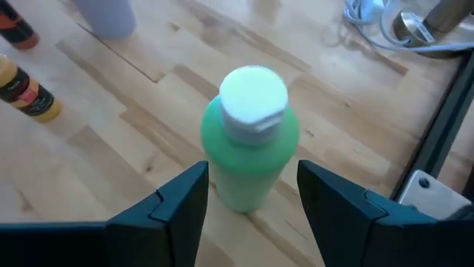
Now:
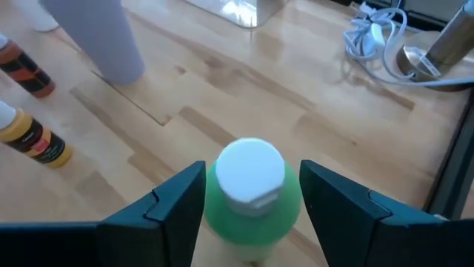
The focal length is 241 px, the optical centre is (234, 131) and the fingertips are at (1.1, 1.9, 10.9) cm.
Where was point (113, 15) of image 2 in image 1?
out of view
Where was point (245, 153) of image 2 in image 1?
[248, 81]
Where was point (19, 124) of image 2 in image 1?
[4, 72]
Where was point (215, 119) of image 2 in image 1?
[209, 77]
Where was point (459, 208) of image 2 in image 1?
[439, 166]
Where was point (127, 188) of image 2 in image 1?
[119, 142]
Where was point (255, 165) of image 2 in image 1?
[258, 91]
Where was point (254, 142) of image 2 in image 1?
[256, 71]
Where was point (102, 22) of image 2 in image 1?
out of view
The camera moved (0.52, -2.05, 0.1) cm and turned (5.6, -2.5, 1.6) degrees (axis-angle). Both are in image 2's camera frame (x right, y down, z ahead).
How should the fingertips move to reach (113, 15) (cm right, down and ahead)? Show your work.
In image 1: out of view, so can't triangulate
Depth ≈ 27.0 cm
Right of the camera ≈ -13.8 cm
Down from the camera ≈ -13.2 cm
From the fingertips = (right, down, depth) - fingertips = (-13.8, -13.2, 27.0) - (1.1, 1.9, 10.9) = (-14.9, -15.1, 16.1) cm
Between the fingers? no
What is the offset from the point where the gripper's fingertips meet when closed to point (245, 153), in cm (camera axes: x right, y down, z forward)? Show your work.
In image 1: (248, 81)
Lens distortion: small
Without the rotation = (248, 81) rotated by (-5.6, 2.5, -1.6) degrees = (257, 105)
Parallax in y = 105 - 153 = -48 px
Pixels from centre = 105 - 131 = -26 px
Depth = (focal length × move down - pixels from centre × move ahead) / parallax = (241 × (-2.05) - (-26) × 0.1) / (-48) = (-494.05 - (-2.6)) / (-48) = -491.45 / (-48) = 10.2 cm
Right of the camera = (x - centre x) × depth / focal length = (245 - 234) × 10.2 / 241 = 0.5 cm
Down from the camera = (y - centre y) × depth / focal length = (153 - 131) × 10.2 / 241 = 0.9 cm
From the fingertips = (right, down, depth) - fingertips = (0.5, 0.9, 10.2) - (1.1, 1.9, 10.9) = (-0.6, -1.0, -0.7) cm
Between the fingers? maybe
